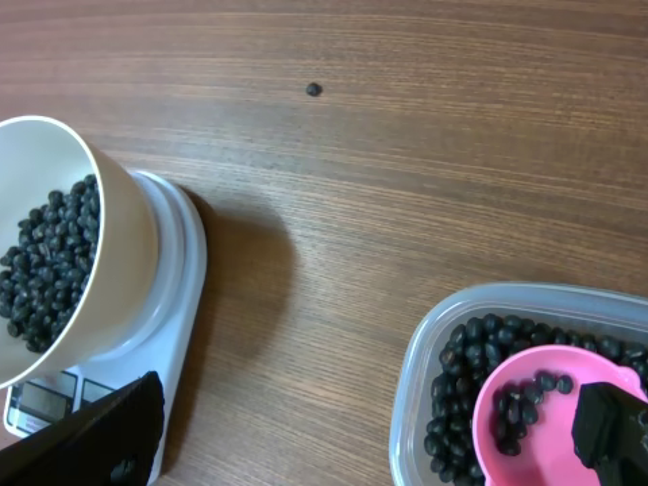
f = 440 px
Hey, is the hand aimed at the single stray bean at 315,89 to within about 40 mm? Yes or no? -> No.
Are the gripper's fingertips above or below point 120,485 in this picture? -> The gripper's fingertips appear above point 120,485 in the picture.
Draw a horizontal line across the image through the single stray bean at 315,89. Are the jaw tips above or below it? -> The jaw tips appear below the single stray bean at 315,89 in the image.
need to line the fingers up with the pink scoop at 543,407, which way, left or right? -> From what I can see, right.
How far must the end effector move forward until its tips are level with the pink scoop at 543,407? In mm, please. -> 87 mm more.
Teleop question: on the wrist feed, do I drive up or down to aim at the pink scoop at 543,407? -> Move down in the image.
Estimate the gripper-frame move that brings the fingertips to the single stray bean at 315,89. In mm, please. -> It's 48 mm left, 39 mm up and 276 mm forward in the gripper's frame.
